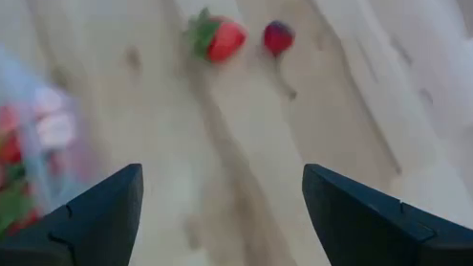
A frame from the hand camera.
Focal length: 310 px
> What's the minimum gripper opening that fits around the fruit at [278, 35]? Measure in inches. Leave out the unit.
0.8
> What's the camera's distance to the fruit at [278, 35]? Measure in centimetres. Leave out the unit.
21.7
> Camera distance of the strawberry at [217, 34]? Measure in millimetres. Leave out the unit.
216
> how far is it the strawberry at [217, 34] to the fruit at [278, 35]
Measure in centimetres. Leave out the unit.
4.3
